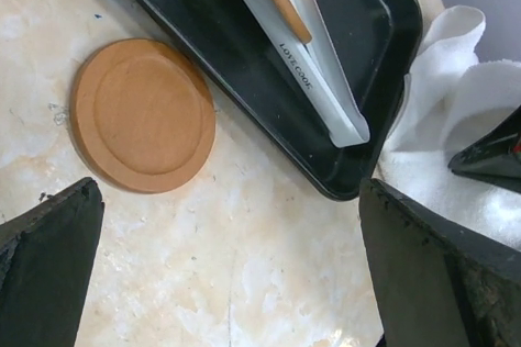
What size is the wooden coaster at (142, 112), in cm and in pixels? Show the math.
Physical size ≈ 8.7 cm
Edges: (142, 40), (142, 191)
Apparent size = 191 - 40 = 151 px
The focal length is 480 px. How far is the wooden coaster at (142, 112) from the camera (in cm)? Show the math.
Depth = focal length * physical size / apparent size = 480 * 8.7 / 151 = 27.7 cm
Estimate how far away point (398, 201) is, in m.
0.120
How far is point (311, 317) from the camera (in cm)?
32.8
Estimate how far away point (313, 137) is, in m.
0.360
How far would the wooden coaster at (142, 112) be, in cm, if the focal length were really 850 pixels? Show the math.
Depth = focal length * physical size / apparent size = 850 * 8.7 / 151 = 49.0 cm
